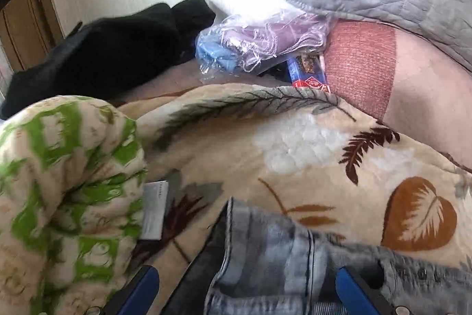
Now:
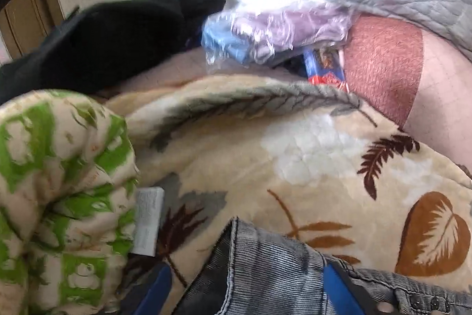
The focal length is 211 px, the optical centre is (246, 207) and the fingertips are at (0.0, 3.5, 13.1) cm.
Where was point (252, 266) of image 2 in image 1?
[246, 234]
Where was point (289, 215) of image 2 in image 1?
[278, 199]
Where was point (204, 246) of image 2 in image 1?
[205, 226]
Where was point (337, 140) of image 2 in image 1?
[319, 135]
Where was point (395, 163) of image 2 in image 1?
[375, 152]
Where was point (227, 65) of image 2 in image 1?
[219, 74]
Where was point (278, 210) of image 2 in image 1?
[268, 196]
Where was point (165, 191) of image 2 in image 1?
[169, 183]
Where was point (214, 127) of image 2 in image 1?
[210, 129]
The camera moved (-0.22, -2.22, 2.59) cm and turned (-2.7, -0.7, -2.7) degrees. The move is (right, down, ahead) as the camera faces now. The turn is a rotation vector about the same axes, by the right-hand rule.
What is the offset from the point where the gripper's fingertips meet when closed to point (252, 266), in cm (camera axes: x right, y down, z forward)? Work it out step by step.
Same point in image 1: (246, 234)
Lens distortion: small
With the camera's turn undone = (246, 234) rotated by (2.7, 0.7, 2.7) degrees = (248, 224)
Shift in y = 224 - 266 = -42 px
Pixels from centre = 224 - 207 = 17 px
Depth = (focal length * move down - pixels from centre * move ahead) / shift = (211 * (-2.22) - 17 * 2.59) / (-42) = (-468.42 - 44.03) / (-42) = -512.45 / (-42) = 12.2 cm
Right of the camera = (x - centre x) * depth / focal length = (252 - 246) * 12.2 / 211 = 0.3 cm
Down from the camera = (y - centre y) * depth / focal length = (266 - 207) * 12.2 / 211 = 3.4 cm
From the fingertips = (right, down, depth) - fingertips = (0.3, 3.4, 12.2) - (0.0, 3.5, 13.1) = (0.3, -0.1, -0.9) cm
Between the fingers? yes
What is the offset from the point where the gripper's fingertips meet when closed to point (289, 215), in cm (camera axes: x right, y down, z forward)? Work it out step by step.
Same point in image 1: (278, 199)
Lens distortion: small
With the camera's turn undone = (278, 199) rotated by (2.7, 0.7, 2.7) degrees = (281, 191)
Shift in y = 191 - 215 = -24 px
Pixels from centre = 191 - 207 = -16 px
Depth = (focal length * move down - pixels from centre * move ahead) / shift = (211 * (-2.22) - (-16) * 2.59) / (-24) = (-468.42 - (-41.44)) / (-24) = -426.98 / (-24) = 17.8 cm
Right of the camera = (x - centre x) * depth / focal length = (289 - 246) * 17.8 / 211 = 3.6 cm
Down from the camera = (y - centre y) * depth / focal length = (215 - 207) * 17.8 / 211 = 0.7 cm
From the fingertips = (right, down, depth) - fingertips = (3.6, 0.7, 17.8) - (0.0, 3.5, 13.1) = (3.6, -2.8, 4.7) cm
Between the fingers? no
